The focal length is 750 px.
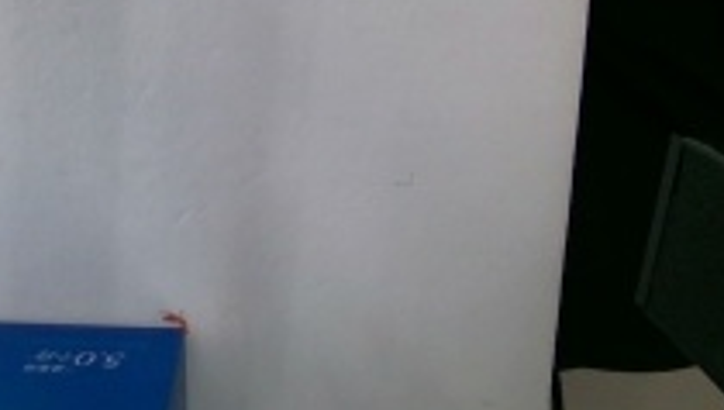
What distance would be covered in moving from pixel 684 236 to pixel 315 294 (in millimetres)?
203

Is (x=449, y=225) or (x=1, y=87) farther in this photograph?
(x=449, y=225)

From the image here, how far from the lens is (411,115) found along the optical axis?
280mm

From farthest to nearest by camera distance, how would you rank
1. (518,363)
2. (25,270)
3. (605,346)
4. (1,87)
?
(605,346) → (518,363) → (25,270) → (1,87)

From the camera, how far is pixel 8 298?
0.910 feet

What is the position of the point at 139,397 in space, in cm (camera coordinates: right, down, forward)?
(-7.2, 6.3, 24.0)

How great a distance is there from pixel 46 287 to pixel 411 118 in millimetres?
154

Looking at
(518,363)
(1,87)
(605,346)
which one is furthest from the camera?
(605,346)

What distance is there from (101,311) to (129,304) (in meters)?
0.011

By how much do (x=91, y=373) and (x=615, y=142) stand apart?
279 mm

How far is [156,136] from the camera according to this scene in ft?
0.881

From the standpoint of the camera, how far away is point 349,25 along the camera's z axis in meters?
0.268

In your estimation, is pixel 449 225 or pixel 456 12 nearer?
pixel 456 12

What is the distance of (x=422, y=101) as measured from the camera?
0.279 meters

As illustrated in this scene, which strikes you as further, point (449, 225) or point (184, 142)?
point (449, 225)

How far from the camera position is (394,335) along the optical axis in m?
0.303

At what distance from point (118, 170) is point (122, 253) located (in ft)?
0.108

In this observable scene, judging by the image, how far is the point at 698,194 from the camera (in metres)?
0.098

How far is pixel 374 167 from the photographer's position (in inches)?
11.16

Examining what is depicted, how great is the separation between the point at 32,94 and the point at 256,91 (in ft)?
0.272

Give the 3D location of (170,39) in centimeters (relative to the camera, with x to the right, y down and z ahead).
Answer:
(-6.9, -5.9, 26.0)

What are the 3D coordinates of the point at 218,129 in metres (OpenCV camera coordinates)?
(-0.053, -0.028, 0.271)

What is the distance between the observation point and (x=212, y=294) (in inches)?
11.36
